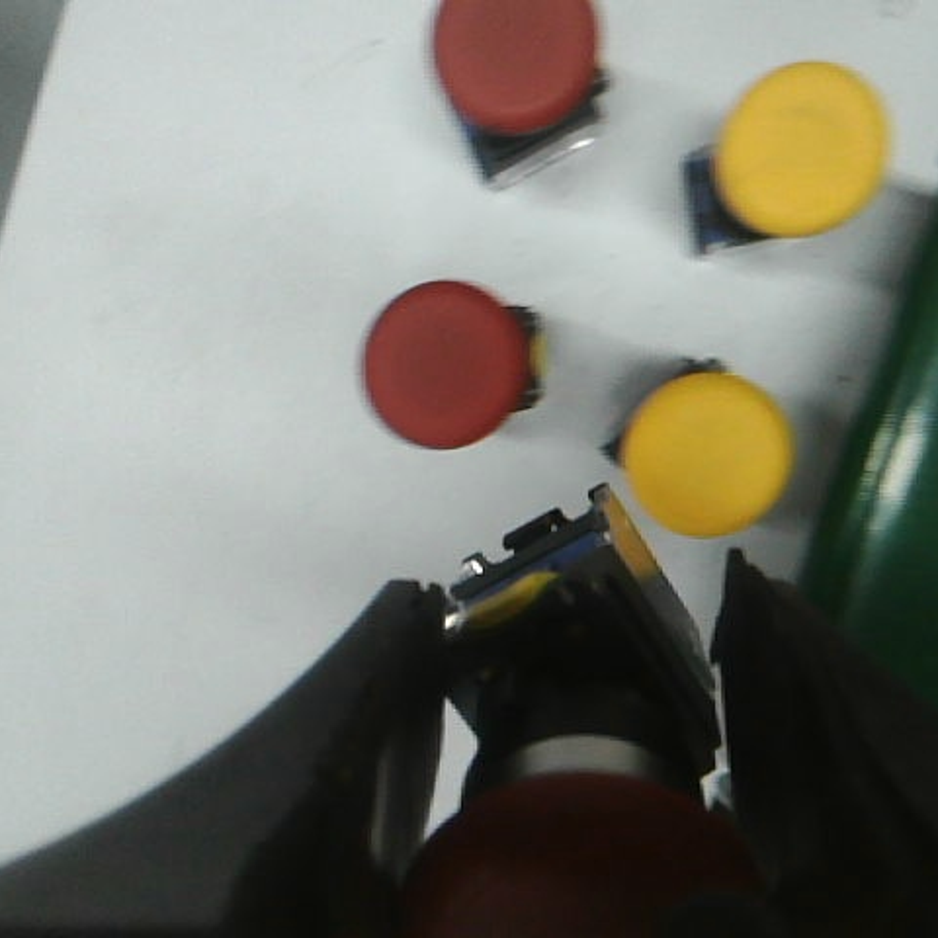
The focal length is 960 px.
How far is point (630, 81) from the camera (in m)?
0.286
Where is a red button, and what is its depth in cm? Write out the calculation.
Position in the image: (514, 59)
Edges: (436, 67), (595, 67)
Apparent span = 595 - 436 = 159 px
Real span ~ 3.5 cm
Depth = focal length * real span / apparent span = 960 * 3.5 / 159 = 21.1 cm
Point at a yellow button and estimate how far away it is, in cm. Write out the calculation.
Position in the image: (802, 145)
Edges: (716, 149), (888, 149)
Apparent span = 888 - 716 = 172 px
Real span ~ 3.8 cm
Depth = focal length * real span / apparent span = 960 * 3.8 / 172 = 21.2 cm
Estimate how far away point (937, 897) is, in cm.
6.5
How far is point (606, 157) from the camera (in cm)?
28.8
